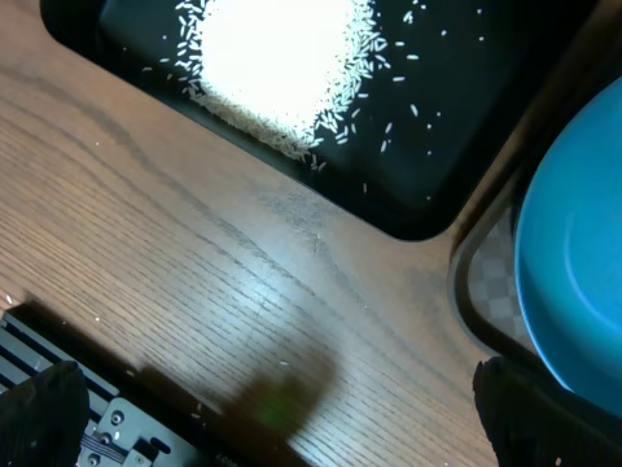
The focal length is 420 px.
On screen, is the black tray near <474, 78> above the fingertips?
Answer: Yes.
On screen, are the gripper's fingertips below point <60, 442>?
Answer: No.
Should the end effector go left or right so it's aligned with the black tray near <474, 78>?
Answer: Right, I think.
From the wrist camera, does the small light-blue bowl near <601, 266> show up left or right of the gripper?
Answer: I'm going with right.
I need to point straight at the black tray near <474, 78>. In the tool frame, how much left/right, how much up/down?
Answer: To line the gripper up with the black tray near <474, 78> in its own frame, it should move 4.5 inches to the right and 1.8 inches up.
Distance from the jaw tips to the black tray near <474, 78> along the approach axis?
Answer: It's 7.4 inches.
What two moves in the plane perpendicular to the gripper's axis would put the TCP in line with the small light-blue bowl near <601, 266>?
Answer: It's 7.3 inches to the right and 2.0 inches down.
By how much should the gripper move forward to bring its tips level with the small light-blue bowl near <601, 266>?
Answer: Approx. 5.4 inches.
